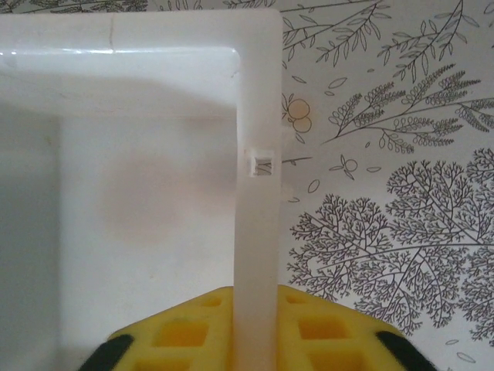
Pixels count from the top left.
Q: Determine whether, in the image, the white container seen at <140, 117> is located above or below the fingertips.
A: In the image, the white container seen at <140, 117> is above the fingertips.
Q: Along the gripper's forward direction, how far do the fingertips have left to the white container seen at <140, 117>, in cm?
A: The white container seen at <140, 117>: 7.9 cm.
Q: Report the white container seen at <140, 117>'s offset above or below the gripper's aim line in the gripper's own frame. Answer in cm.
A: The gripper should go 3.9 cm up.
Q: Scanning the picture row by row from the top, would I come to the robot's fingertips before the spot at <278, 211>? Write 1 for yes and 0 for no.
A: 0.
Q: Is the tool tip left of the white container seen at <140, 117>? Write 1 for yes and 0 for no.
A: 0
